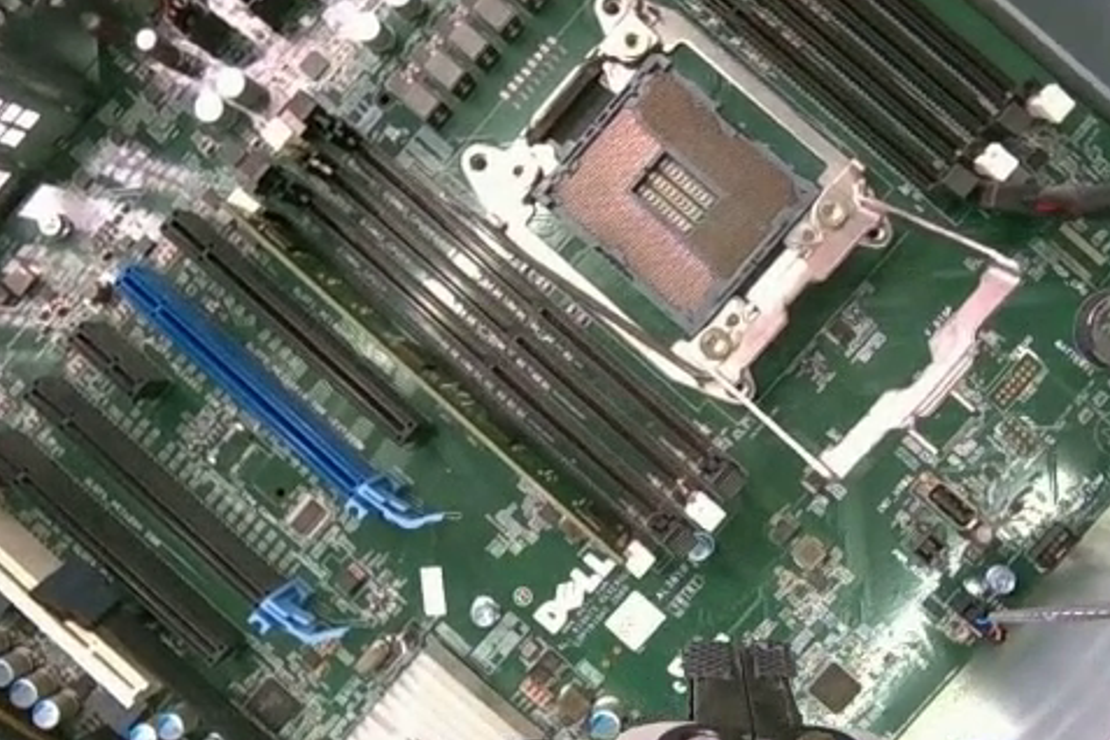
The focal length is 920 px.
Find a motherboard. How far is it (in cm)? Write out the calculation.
Pixel: (510, 303)
Opposite edges: (105, 29), (917, 712)
Apparent size = sqrt((917 - 105)^2 + (712 - 29)^2) = 1061 px
Physical size: about 29.4 cm
Distance from the camera = focal length * physical size / apparent size = 920 * 29.4 / 1061 = 25.5 cm
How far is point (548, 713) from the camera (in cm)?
25.5
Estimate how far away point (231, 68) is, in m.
0.25
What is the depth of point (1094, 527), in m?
0.25
